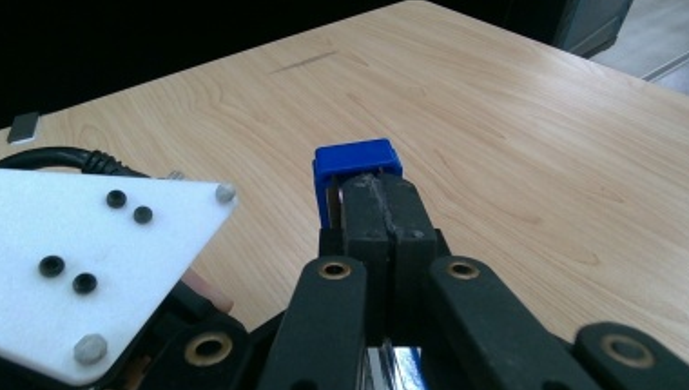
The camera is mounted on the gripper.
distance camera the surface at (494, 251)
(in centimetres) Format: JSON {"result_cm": 25.1}
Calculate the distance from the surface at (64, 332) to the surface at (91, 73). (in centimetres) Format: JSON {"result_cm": 63.4}
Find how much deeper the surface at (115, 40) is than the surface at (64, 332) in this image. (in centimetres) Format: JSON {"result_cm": 50.7}
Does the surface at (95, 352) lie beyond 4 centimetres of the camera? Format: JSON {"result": true}
